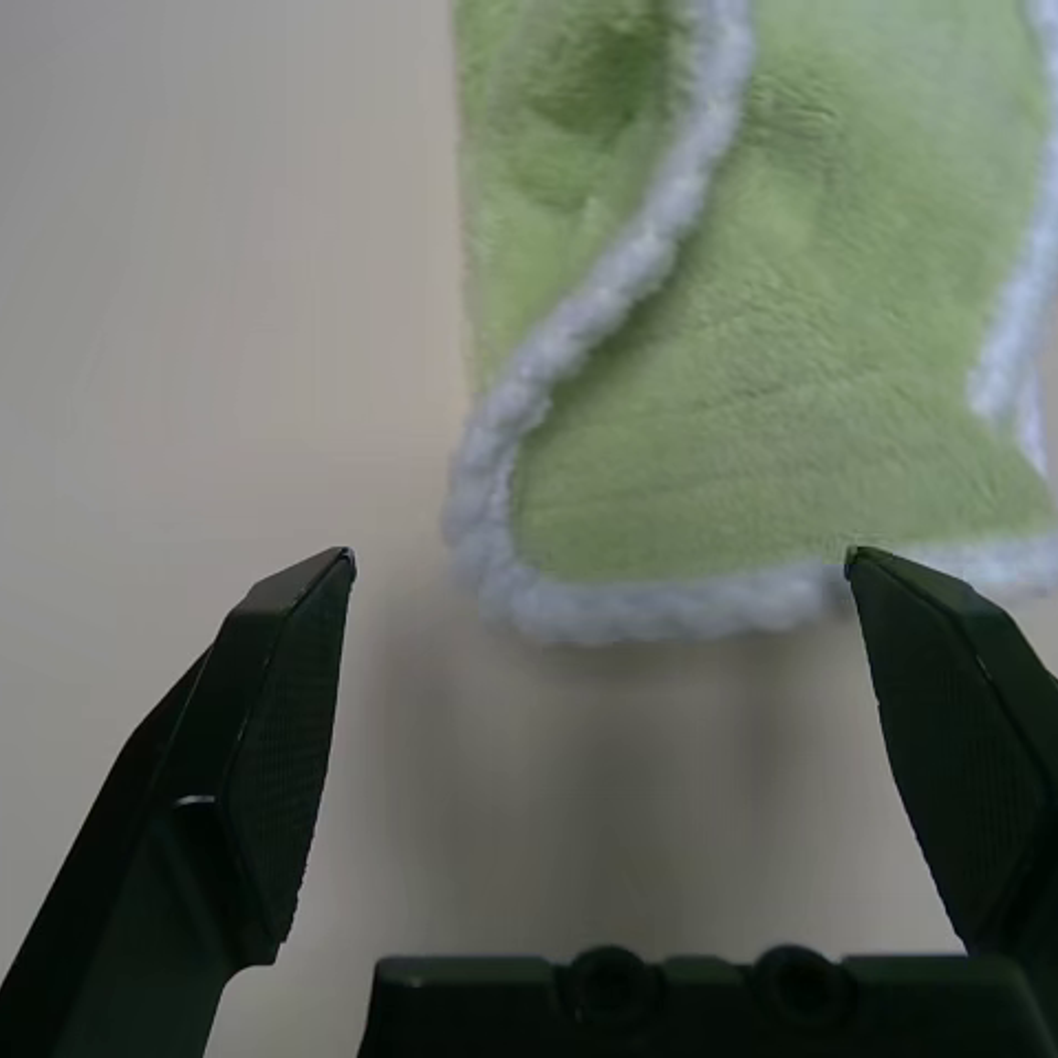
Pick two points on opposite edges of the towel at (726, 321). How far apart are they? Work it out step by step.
Actual span ≈ 12.2 cm
Edges: (472, 321), (1043, 321)
Span in pixels = 1043 − 472 = 571 px
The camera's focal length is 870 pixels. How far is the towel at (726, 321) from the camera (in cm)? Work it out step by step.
Distance = focal length × actual span / span in pixels = 870 × 12.2 / 571 = 18.6 cm
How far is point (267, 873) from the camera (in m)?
0.091
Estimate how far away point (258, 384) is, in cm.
19.9
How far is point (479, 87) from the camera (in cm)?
18.6
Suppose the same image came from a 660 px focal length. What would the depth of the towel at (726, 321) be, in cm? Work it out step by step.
Distance = focal length × actual span / span in pixels = 660 × 12.2 / 571 = 14.1 cm
